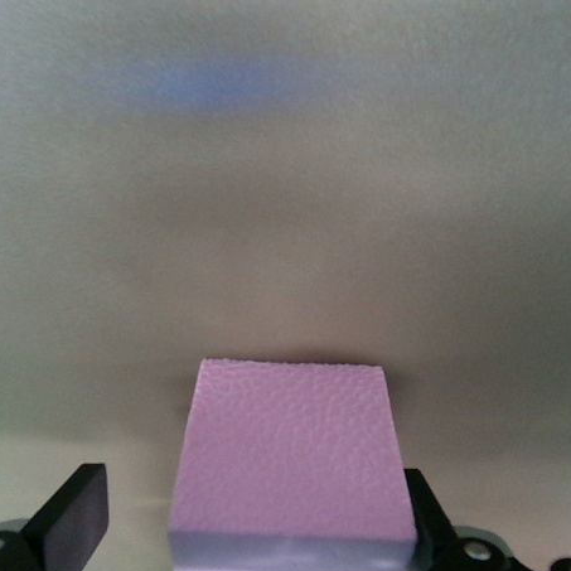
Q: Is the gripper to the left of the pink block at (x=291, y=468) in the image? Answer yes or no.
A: yes
